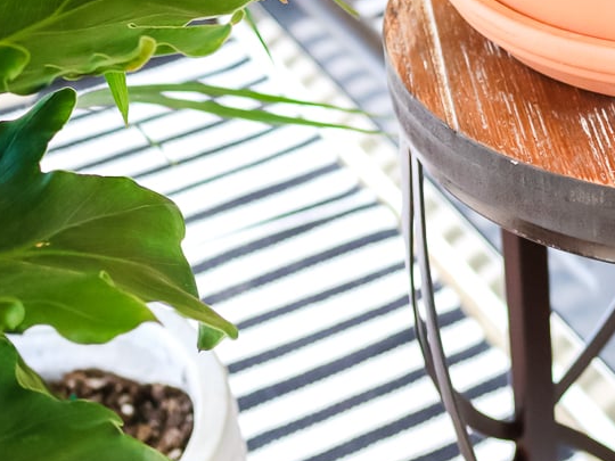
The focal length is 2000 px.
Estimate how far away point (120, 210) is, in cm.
80.3
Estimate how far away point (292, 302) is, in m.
1.821
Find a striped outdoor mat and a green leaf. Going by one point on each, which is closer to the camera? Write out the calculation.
Striped outdoor mat: pixel (346, 411), depth ≈ 169.6 cm
Green leaf: pixel (228, 109), depth ≈ 102.3 cm
Comparison: 102.3 < 169.6
Closer: green leaf
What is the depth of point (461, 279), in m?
1.818
